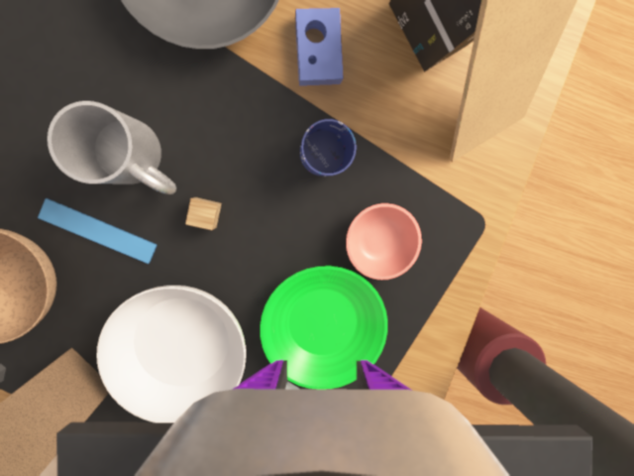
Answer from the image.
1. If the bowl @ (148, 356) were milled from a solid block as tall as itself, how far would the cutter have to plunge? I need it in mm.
36
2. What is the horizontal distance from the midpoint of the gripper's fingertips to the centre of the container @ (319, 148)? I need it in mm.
109
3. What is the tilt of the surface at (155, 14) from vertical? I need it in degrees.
46
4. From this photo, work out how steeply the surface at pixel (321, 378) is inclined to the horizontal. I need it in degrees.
39
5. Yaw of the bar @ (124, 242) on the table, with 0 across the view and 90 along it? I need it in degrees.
25
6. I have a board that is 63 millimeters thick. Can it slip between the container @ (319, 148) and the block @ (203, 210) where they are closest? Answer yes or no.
yes
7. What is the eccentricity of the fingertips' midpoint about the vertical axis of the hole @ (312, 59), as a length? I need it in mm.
196
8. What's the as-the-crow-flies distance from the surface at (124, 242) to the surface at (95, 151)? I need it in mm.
97
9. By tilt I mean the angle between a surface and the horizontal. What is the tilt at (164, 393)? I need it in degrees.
43
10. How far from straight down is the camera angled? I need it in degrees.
9
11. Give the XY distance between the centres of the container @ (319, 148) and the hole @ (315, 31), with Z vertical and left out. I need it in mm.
117
